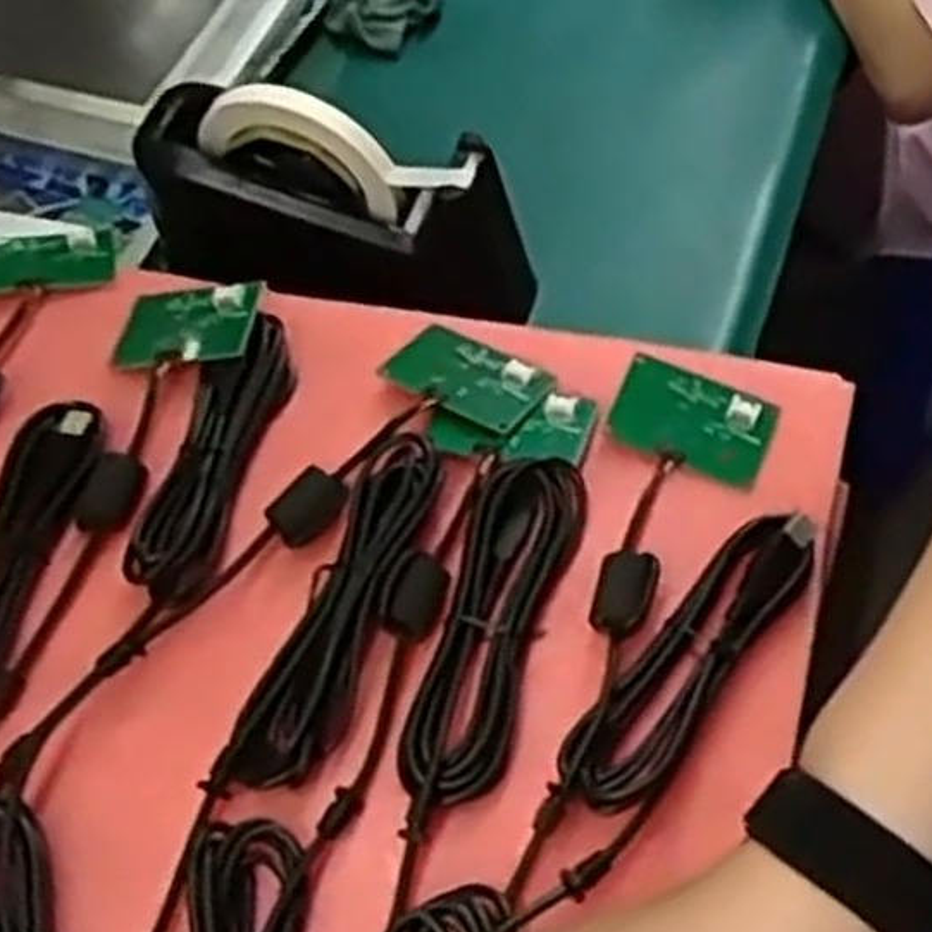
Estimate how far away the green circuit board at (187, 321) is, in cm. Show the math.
Edges: (112, 361), (263, 287)
True size ≈ 7.8 cm
Size in pixels = √((263 - 112)² + (361 - 287)²) = 168 px
Focal length ≈ 1350 px
Distance from the camera = focal length · true size / size in pixels = 1350 · 7.8 / 168 = 62.7 cm
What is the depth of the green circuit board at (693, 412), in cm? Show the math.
Edges: (617, 391), (768, 450)
True size ≈ 7.1 cm
Size in pixels = √((768 - 617)² + (450 - 391)²) = 162 px
Distance from the camera = focal length · true size / size in pixels = 1350 · 7.1 / 162 = 59.2 cm
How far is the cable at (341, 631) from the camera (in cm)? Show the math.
Edges: (432, 446), (260, 788)
True size ≈ 15.3 cm
Size in pixels = √((432 - 260)² + (788 - 446)²) = 383 px
Distance from the camera = focal length · true size / size in pixels = 1350 · 15.3 / 383 = 53.9 cm
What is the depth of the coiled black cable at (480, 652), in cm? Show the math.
Edges: (547, 458), (437, 806)
True size ≈ 14.5 cm
Size in pixels = √((547 - 437)² + (806 - 458)²) = 365 px
Distance from the camera = focal length · true size / size in pixels = 1350 · 14.5 / 365 = 53.6 cm
